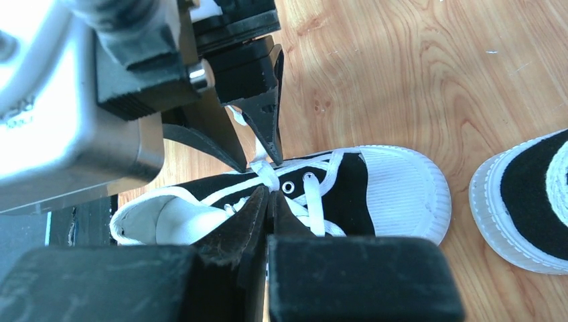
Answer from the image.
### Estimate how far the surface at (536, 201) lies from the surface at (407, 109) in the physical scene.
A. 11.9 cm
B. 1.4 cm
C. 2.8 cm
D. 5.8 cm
A

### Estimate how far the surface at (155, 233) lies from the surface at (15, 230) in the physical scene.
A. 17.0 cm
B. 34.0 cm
B

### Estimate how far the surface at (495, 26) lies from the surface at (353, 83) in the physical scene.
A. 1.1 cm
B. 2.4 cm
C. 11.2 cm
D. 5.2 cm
C

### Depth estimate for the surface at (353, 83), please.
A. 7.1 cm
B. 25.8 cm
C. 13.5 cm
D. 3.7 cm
B

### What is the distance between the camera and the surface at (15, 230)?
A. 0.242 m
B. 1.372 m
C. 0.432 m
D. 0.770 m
C

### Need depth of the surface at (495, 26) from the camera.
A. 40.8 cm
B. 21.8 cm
B

